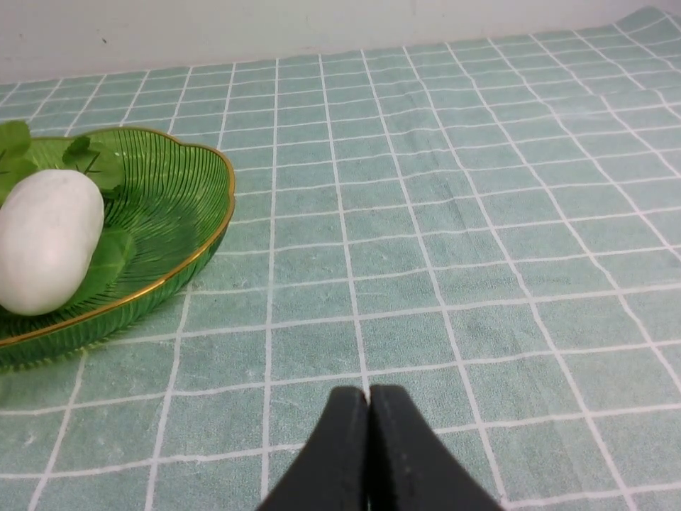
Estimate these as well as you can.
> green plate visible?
yep
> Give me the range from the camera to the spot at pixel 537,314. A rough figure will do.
0.35 metres
